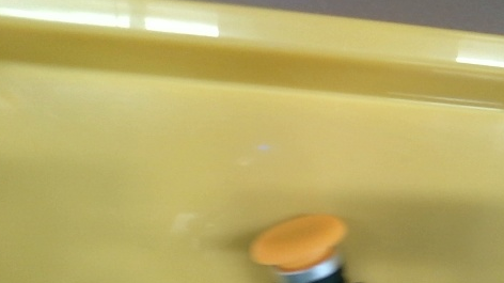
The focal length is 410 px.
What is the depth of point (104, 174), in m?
0.176
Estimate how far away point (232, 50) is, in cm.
15.0
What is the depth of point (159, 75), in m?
0.170
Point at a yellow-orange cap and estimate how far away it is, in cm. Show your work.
Position in the image: (302, 240)
Opposite edges: (252, 259), (346, 227)
Apparent size = √((346 - 252)² + (259 - 227)²) = 99 px
Actual size ≈ 4.0 cm
Depth = focal length × actual size / apparent size = 410 × 4.0 / 99 = 16.6 cm
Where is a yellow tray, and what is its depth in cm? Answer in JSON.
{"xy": [148, 130], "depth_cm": 17.5}
